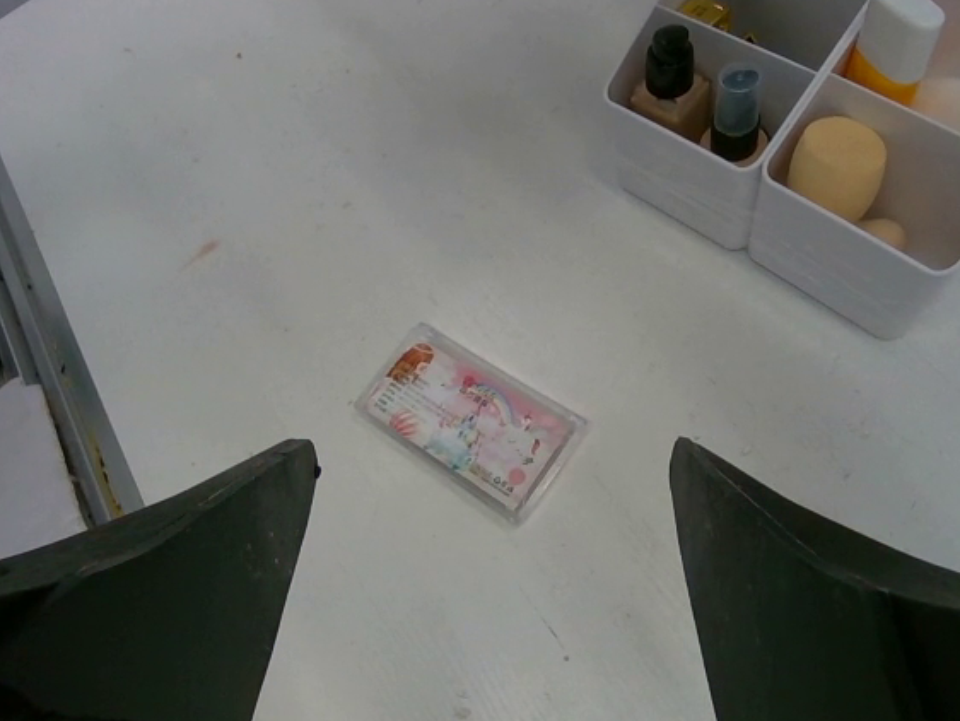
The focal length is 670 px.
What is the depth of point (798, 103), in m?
0.299
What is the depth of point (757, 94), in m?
0.299
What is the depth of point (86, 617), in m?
0.073
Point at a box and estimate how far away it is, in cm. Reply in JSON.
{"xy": [690, 204], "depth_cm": 36.4}
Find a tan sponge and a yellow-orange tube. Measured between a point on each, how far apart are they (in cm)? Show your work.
Tan sponge: pixel (831, 164), depth ≈ 29.1 cm
Yellow-orange tube: pixel (895, 41), depth ≈ 27.1 cm
Gap in the image plane ≈ 4.8 cm
Depth gap = 29.1 - 27.1 = 2.0 cm
Distance = √(gap in the image plane² + depth gap²) = √(4.8² + 2.0²) = 5.2 cm
